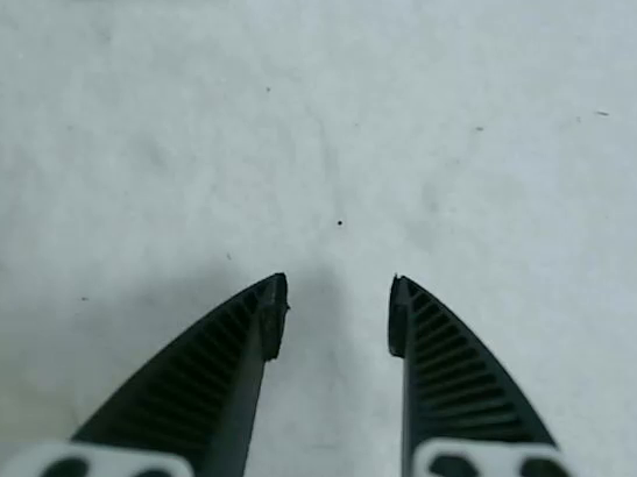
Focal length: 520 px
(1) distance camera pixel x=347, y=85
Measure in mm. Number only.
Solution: 180
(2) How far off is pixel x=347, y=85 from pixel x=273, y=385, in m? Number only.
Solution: 0.102
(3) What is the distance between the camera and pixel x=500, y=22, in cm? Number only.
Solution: 19.3
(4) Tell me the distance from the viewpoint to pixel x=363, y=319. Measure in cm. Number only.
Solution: 16.6
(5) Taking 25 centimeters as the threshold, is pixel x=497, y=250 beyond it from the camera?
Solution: No.
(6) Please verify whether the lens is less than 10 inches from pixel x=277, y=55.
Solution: Yes.
